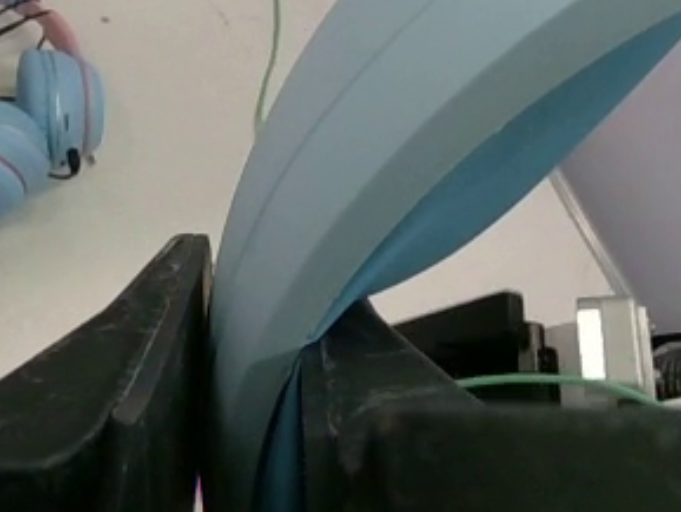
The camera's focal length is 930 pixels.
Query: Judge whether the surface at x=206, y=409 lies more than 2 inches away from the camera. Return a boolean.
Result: True
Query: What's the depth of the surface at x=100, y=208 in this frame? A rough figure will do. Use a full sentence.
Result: Relative to the camera, the surface at x=100, y=208 sits at a depth of 26 inches.
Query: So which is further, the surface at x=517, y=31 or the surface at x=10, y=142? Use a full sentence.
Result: Looking at the surface at x=517, y=31 and the surface at x=10, y=142, the one further back is the surface at x=10, y=142.
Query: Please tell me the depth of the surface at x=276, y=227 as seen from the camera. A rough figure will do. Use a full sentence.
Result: Seen from the camera, the surface at x=276, y=227 lies at a depth of 4 inches.
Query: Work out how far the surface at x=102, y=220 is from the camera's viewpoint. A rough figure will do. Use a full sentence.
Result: The distance from the camera to the surface at x=102, y=220 is 26 inches.
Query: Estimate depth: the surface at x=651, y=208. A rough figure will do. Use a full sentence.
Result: The picture puts the surface at x=651, y=208 at a depth of 37 inches.
